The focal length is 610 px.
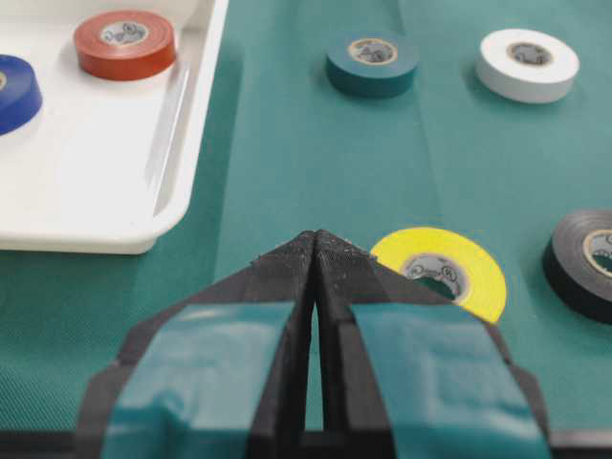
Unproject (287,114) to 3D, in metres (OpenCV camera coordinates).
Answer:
(-0.006, -0.081, 0.442)

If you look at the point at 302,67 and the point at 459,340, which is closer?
the point at 459,340

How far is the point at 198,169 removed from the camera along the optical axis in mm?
394

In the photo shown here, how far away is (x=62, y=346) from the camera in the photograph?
0.976 feet

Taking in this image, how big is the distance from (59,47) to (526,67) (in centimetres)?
36.8

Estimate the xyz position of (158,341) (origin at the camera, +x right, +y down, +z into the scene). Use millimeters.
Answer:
(-18, 16, 82)

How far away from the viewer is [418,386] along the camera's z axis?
0.238ft

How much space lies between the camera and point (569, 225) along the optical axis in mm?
354

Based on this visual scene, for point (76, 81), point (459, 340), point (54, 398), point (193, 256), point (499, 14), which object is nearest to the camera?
point (459, 340)

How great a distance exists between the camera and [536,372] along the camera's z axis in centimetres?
30.2

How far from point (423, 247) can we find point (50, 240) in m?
0.20

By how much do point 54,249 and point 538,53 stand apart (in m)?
0.39

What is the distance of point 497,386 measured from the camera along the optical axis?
7.2 centimetres

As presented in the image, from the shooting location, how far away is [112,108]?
17.16 inches

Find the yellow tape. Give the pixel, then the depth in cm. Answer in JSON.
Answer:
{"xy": [449, 269], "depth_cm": 33.5}

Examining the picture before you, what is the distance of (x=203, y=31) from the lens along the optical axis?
50.7cm

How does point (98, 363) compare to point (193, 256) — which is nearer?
point (98, 363)

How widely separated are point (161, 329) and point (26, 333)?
0.25m
